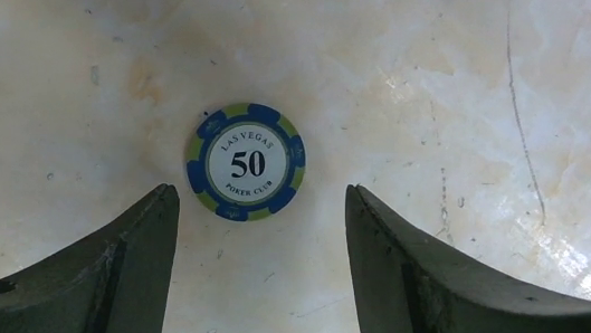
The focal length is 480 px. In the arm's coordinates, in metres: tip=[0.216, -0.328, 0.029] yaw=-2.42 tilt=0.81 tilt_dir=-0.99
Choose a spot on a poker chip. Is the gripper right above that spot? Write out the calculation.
Poker chip: pixel (247, 148)
Spot straight below the gripper: (254, 190)
Gap right in the picture ≈ -0.002 m
Gap up in the picture ≈ 0.014 m
Picture right, in the arm's axes = (cos(yaw), sin(yaw)) = (cos(-2.42), sin(-2.42)) = (-0.751, -0.661)
Picture up, in the arm's axes = (-sin(yaw), cos(yaw)) = (0.661, -0.751)
Move = gap right × picture right + gap up × picture up = -0.002 × (-0.751, -0.661) + 0.014 × (0.661, -0.751) = (0.011, -0.009) m
Goal = tip + move = (0.216, -0.328) + (0.011, -0.009) = (0.227, -0.337) m
Distance to move = √(0.011² + (-0.009)²) = 0.014 m
Lined up (within 0.02 m)? 0.014 < 0.02, so yes
